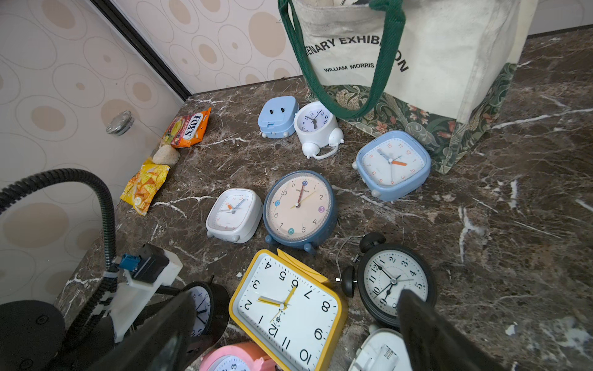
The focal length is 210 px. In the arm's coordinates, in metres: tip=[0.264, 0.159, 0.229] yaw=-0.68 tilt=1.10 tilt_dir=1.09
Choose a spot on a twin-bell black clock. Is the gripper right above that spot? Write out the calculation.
Twin-bell black clock: pixel (393, 283)
Where the gripper would land: (359, 323)
Offset right in the picture ≈ 0.049 m
Offset up in the picture ≈ 0.035 m
Picture right, in the arm's axes = (cos(yaw), sin(yaw)) = (cos(-0.68), sin(-0.68)) = (0.778, -0.629)
Picture up, in the arm's axes = (-sin(yaw), cos(yaw)) = (0.629, 0.778)
Move = offset right × picture right + offset up × picture up = 0.049 × (0.778, -0.629) + 0.035 × (0.629, 0.778) = (0.060, -0.004) m
New position = tip + move = (0.264, 0.159) + (0.060, -0.004) = (0.324, 0.155) m
Length of the move = √(0.060² + (-0.004)²) = 0.060 m
Lined up (within 0.02 m)? 0.060 ≥ 0.02, so no
